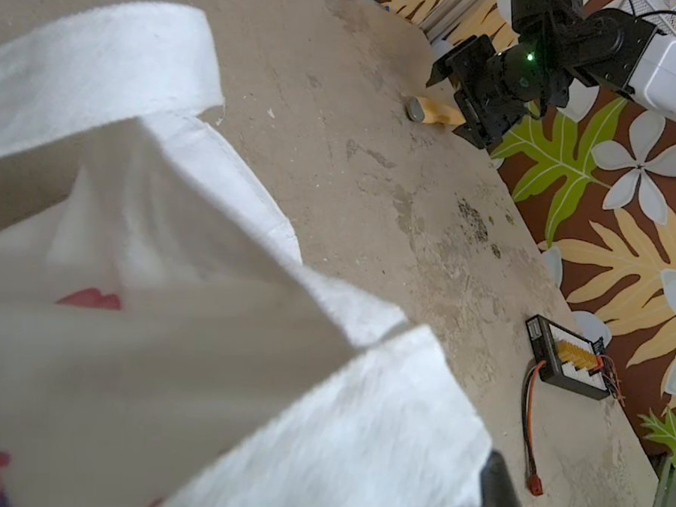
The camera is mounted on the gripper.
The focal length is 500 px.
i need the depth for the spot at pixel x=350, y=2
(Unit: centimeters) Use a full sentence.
The spot at pixel x=350, y=2 is at a depth of 64 cm.
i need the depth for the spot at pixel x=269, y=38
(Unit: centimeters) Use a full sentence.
The spot at pixel x=269, y=38 is at a depth of 48 cm.
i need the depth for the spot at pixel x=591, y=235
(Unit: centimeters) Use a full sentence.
The spot at pixel x=591, y=235 is at a depth of 70 cm.
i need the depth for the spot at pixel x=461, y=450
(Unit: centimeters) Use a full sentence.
The spot at pixel x=461, y=450 is at a depth of 9 cm.
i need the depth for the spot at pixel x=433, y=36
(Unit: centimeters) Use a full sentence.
The spot at pixel x=433, y=36 is at a depth of 84 cm.
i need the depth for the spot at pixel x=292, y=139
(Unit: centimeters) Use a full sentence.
The spot at pixel x=292, y=139 is at a depth of 43 cm.
